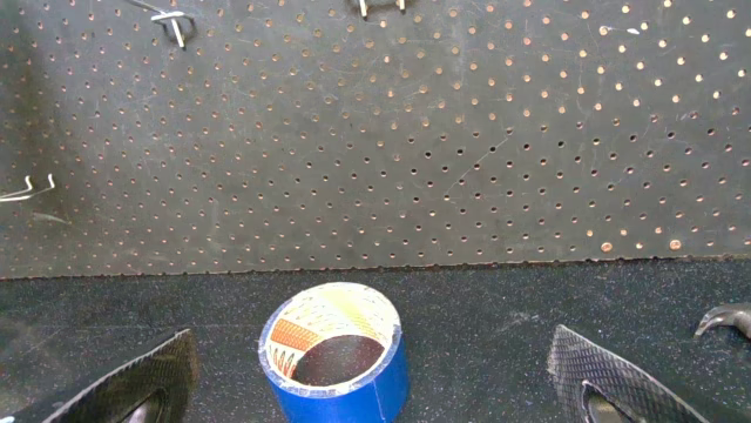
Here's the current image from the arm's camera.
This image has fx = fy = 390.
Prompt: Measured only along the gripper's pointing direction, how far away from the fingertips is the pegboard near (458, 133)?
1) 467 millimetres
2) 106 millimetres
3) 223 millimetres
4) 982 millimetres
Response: 3

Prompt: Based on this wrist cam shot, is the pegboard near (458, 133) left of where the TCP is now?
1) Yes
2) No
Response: 2

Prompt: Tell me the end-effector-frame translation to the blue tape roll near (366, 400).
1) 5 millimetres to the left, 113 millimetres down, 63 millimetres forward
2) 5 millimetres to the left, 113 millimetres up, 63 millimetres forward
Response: 1

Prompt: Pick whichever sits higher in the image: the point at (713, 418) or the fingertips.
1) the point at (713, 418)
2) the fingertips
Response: 2

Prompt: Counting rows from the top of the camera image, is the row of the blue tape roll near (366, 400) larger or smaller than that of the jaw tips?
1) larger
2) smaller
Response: 1

